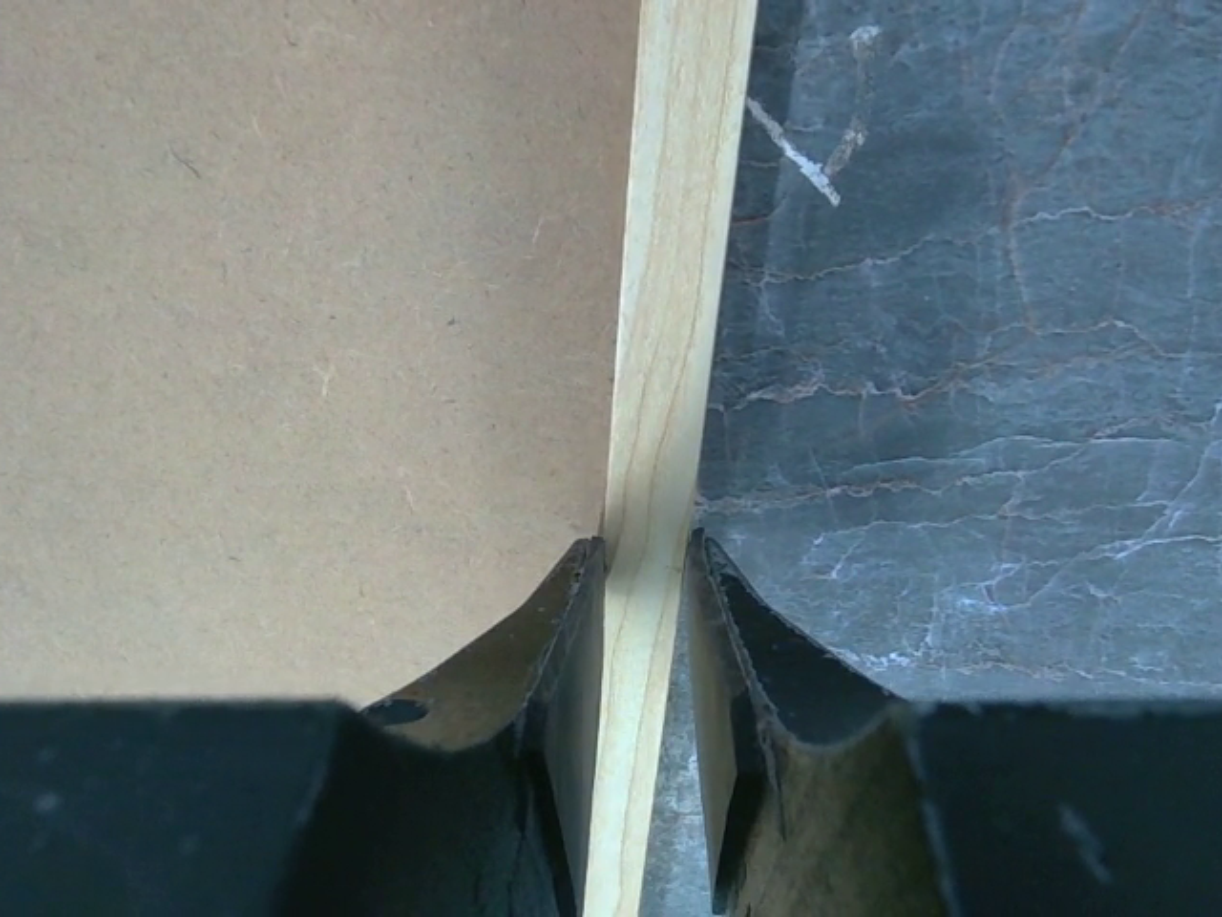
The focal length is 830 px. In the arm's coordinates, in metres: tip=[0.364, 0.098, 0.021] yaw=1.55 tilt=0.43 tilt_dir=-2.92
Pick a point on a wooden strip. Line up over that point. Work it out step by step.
Wooden strip: at (650, 421)
Where the gripper would land: (646, 550)
Offset right in the picture ≈ 0.000 m
Offset up in the picture ≈ 0.025 m
Picture right, in the arm's axes = (cos(yaw), sin(yaw)) = (cos(1.55), sin(1.55)) = (0.021, 1.000)
Picture up, in the arm's axes = (-sin(yaw), cos(yaw)) = (-1.000, 0.021)
Move = offset right × picture right + offset up × picture up = 0.000 × (0.021, 1.000) + 0.025 × (-1.000, 0.021) = (-0.025, 0.001) m
New position = tip + move = (0.364, 0.098) + (-0.025, 0.001) = (0.339, 0.099) m
Distance to move = √((-0.025)² + 0.001²) = 0.025 m
Lined up before the move (within 0.02 m)? 0.025 ≥ 0.02, so no
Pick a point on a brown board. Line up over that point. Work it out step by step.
Brown board: at (233, 228)
Where the gripper would land: (646, 550)
Offset right in the picture ≈ -0.070 m
Offset up in the picture ≈ 0.055 m
Picture right, in the arm's axes = (cos(yaw), sin(yaw)) = (cos(1.55), sin(1.55)) = (0.021, 1.000)
Picture up, in the arm's axes = (-sin(yaw), cos(yaw)) = (-1.000, 0.021)
Move = offset right × picture right + offset up × picture up = -0.070 × (0.021, 1.000) + 0.055 × (-1.000, 0.021) = (-0.056, -0.069) m
New position = tip + move = (0.364, 0.098) + (-0.056, -0.069) = (0.308, 0.029) m
Distance to move = √((-0.056)² + (-0.069)²) = 0.089 m
Lined up before the move (within 0.02 m)? 0.089 ≥ 0.02, so no
